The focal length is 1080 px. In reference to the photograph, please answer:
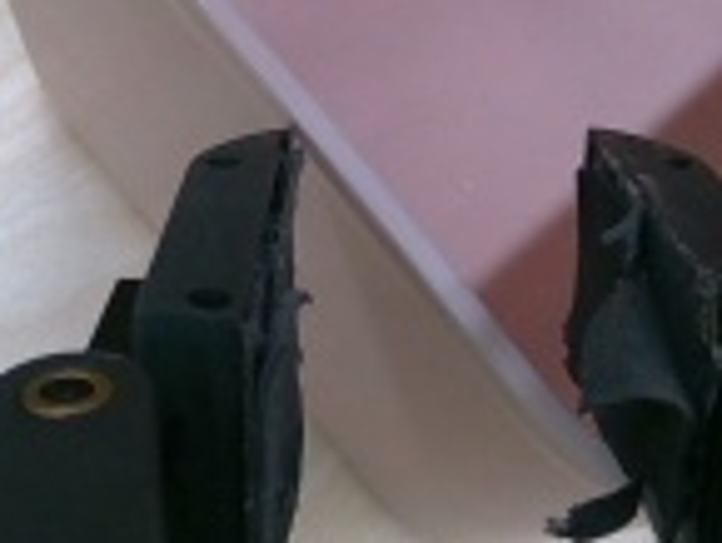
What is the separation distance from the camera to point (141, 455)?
0.211ft

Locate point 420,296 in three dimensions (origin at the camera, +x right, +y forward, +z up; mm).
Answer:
(5, 89, -2)

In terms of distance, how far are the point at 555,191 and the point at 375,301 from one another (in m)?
0.146

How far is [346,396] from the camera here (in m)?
0.170

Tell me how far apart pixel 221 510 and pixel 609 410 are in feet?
0.096

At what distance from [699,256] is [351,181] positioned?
0.028 metres

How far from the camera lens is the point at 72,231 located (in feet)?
0.746

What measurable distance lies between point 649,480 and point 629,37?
0.627 ft

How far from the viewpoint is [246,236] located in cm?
8.1

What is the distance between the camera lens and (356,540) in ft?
0.706

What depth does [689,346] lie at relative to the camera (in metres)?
0.079

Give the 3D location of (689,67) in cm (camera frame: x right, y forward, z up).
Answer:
(7.8, 25.3, 4.8)

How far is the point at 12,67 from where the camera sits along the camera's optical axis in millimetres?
237

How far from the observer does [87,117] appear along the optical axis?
0.204m

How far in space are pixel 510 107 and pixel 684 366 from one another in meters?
0.171

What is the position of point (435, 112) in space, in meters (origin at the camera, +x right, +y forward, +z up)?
(0.017, 0.243, 0.036)

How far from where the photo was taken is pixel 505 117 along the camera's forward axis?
0.245 metres

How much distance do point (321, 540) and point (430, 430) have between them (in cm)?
9.9
